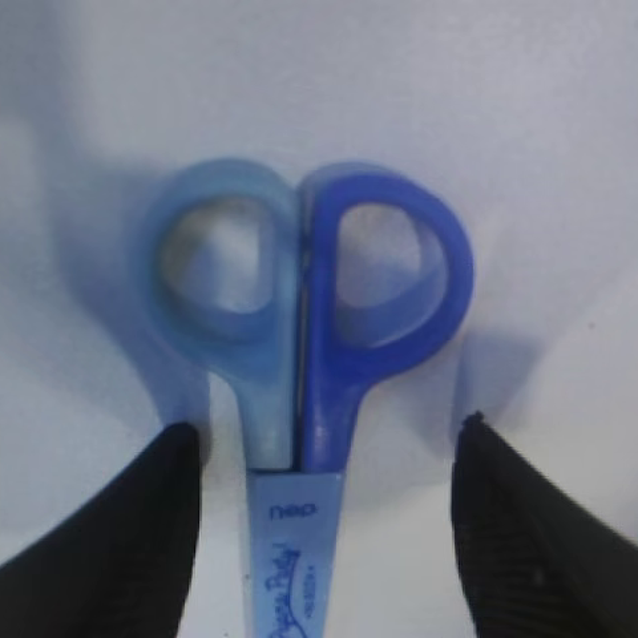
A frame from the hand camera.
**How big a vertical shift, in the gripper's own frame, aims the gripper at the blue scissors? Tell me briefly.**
2.3 cm up in the tool frame.

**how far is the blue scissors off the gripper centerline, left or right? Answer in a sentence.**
I'd say 0.6 cm left.

